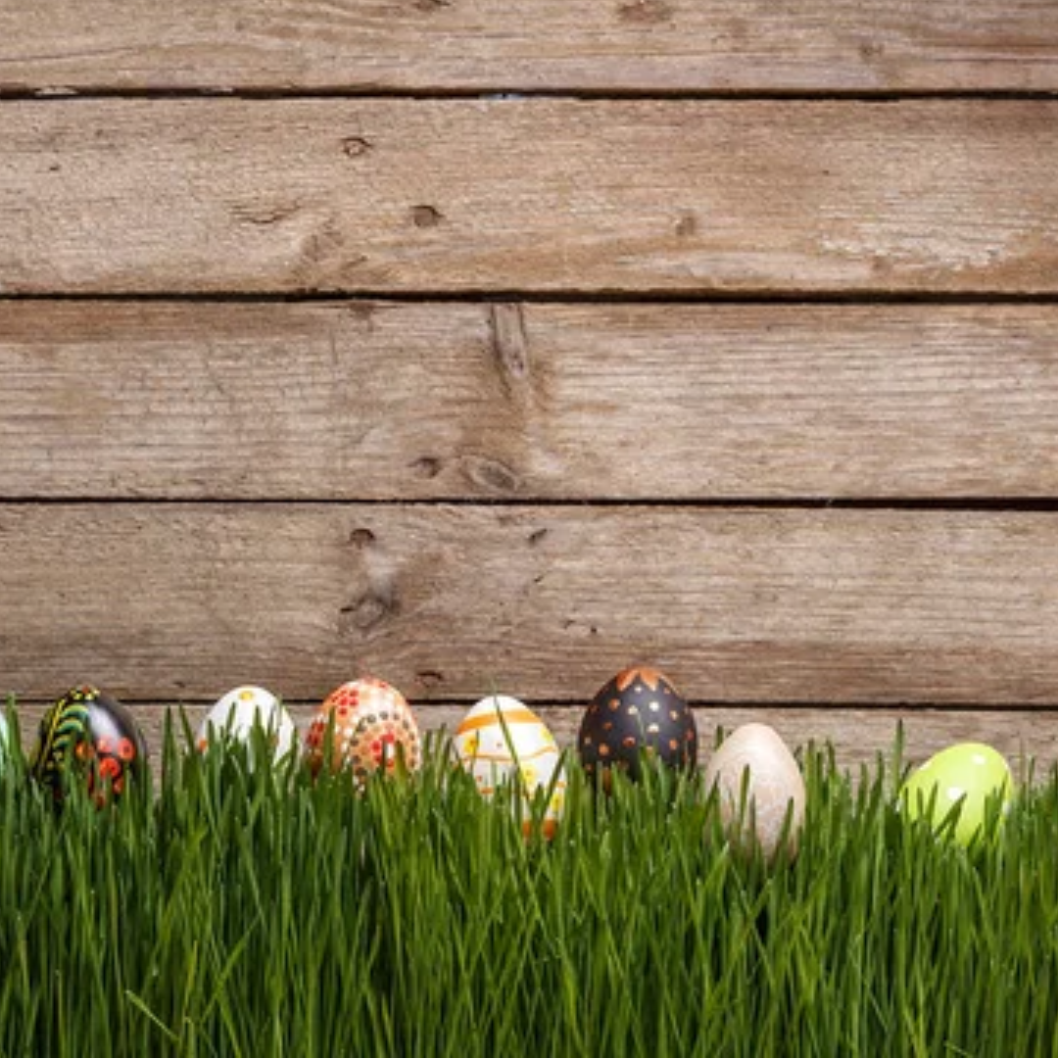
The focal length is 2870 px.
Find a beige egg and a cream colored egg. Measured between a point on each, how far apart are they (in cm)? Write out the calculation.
Beige egg: at (762, 792), depth ≈ 110.5 cm
Cream colored egg: at (512, 756), depth ≈ 112.5 cm
Difference in the image plane ≈ 9.6 cm
Depth difference = 112.5 − 110.5 = 2.0 cm
Total distance = √(difference in the image plane² + depth difference²) = √(9.6² + 2.0²) = 9.8 cm
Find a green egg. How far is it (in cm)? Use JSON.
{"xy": [959, 786], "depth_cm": 114.6}
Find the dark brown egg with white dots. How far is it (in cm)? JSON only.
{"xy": [636, 724], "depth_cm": 116.2}
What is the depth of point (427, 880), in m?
1.057
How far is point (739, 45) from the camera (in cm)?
135.8
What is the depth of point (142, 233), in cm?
134.7
